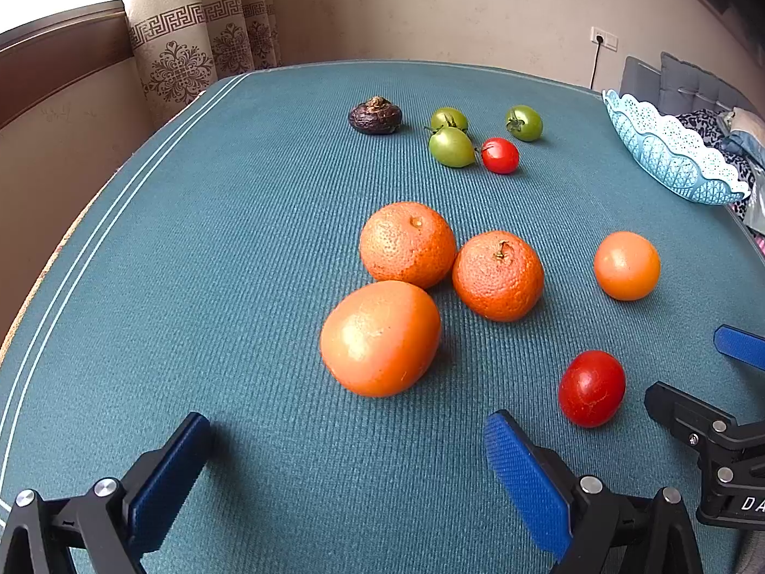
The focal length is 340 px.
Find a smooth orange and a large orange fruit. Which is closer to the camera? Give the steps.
Smooth orange: pixel (380, 337), depth: about 9.6 cm
Large orange fruit: pixel (407, 244), depth: about 12.2 cm
Compare the depths: 9.6 < 12.2
Answer: smooth orange
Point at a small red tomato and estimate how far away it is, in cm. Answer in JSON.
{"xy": [591, 391], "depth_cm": 9.3}
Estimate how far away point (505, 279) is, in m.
0.12
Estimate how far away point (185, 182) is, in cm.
21.5
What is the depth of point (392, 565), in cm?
8.5
